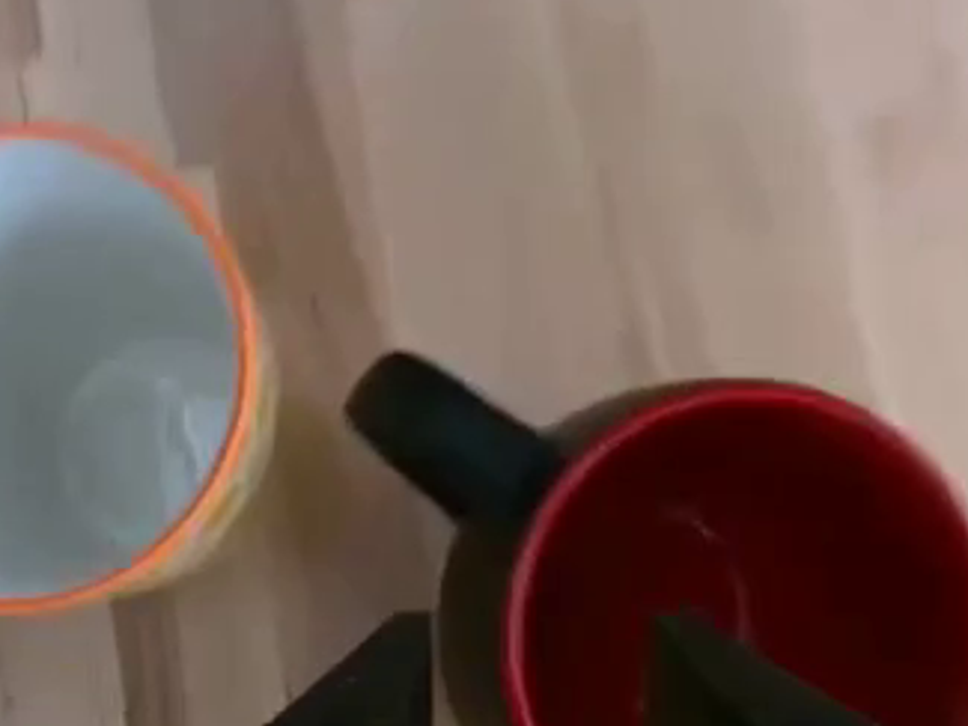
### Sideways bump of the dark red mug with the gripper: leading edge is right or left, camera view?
right

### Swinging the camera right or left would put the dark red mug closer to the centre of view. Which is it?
right

